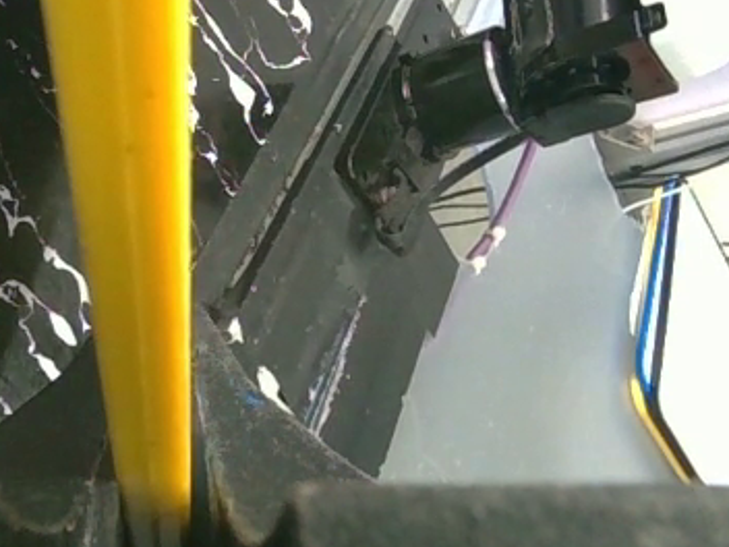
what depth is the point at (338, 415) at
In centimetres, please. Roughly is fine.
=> 43 centimetres
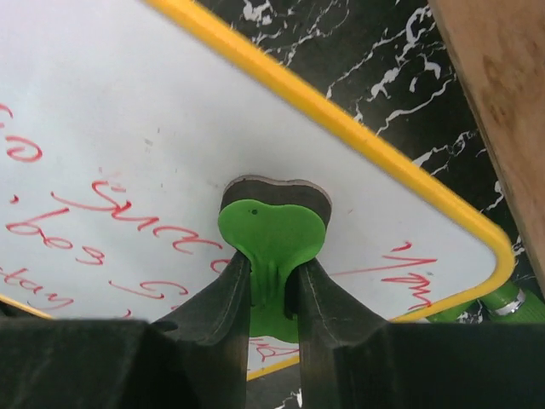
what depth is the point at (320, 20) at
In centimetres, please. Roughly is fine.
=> 30 centimetres
